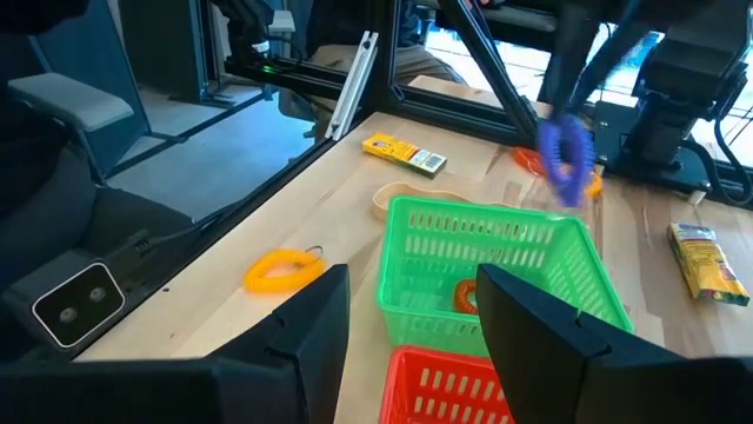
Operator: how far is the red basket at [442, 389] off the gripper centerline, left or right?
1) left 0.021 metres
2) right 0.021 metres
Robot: 2
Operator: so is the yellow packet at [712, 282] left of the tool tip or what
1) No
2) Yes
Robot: 1
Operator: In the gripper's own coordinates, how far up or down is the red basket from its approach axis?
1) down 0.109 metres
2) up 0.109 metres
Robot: 1
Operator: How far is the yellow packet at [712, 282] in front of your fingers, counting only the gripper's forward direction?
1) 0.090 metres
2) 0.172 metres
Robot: 2
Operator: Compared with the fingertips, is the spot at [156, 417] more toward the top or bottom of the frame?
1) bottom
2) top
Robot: 1
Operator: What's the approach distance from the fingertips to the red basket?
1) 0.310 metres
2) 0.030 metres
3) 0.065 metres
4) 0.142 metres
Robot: 3
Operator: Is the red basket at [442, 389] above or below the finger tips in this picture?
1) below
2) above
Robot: 1
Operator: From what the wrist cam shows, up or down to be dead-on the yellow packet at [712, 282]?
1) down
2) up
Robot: 1
